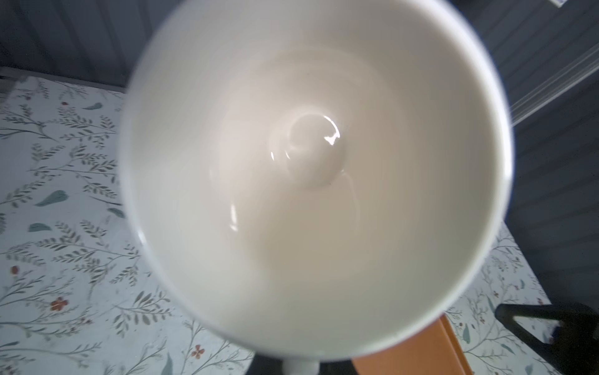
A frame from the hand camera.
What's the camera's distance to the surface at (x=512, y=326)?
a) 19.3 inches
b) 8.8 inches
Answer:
b)
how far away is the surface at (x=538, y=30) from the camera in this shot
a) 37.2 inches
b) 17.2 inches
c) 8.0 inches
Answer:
b)
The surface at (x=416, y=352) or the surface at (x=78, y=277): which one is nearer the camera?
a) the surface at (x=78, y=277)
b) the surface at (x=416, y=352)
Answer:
a)
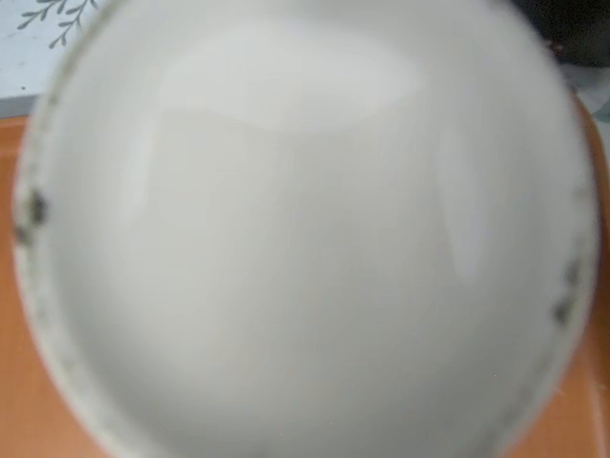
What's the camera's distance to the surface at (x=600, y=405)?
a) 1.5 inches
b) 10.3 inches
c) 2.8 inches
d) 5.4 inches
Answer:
d)
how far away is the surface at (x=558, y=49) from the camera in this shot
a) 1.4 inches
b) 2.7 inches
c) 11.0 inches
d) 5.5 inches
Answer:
d)
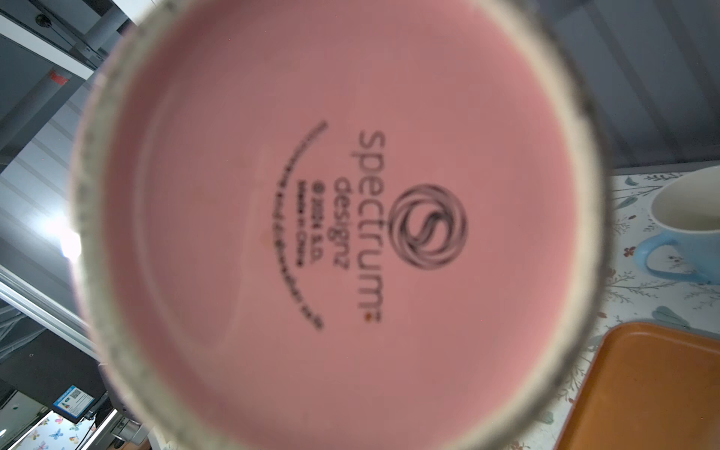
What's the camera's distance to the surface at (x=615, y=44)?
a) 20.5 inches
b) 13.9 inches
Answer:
b)
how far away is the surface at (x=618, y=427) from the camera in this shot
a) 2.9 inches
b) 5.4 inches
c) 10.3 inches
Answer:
c)
